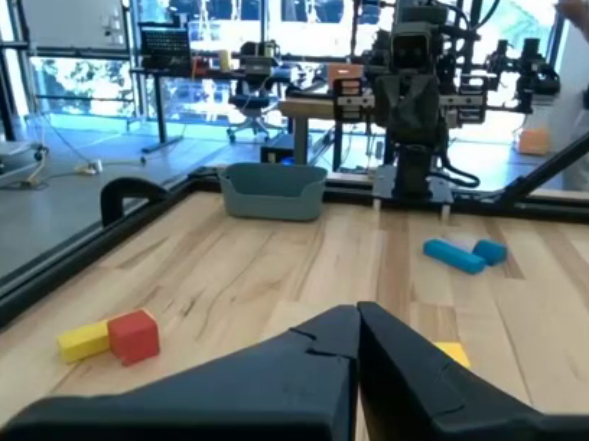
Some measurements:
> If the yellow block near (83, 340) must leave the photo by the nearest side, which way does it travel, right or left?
left
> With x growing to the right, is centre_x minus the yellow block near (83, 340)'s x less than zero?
no
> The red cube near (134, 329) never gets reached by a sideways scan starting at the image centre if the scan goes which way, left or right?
right
